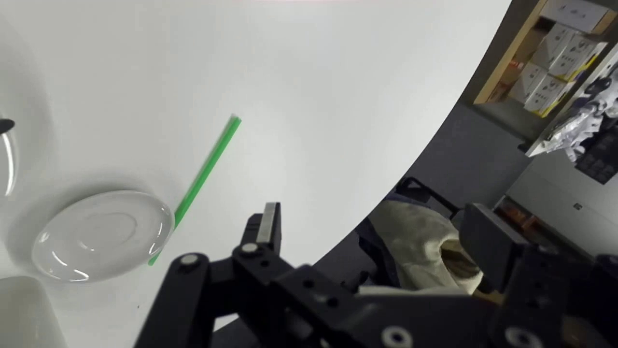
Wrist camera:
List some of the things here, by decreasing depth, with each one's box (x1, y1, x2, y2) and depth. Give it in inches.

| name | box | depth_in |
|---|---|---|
| white cardboard box | [509, 62, 547, 104] | 63.8 |
| white cardboard box | [524, 74, 575, 117] | 61.9 |
| white cardboard box | [532, 23, 579, 70] | 58.9 |
| white cardboard box | [548, 34, 606, 82] | 57.2 |
| beige bag | [368, 201, 482, 294] | 55.5 |
| green straw | [148, 115, 241, 266] | 16.0 |
| white saucer | [32, 190, 174, 282] | 15.4 |

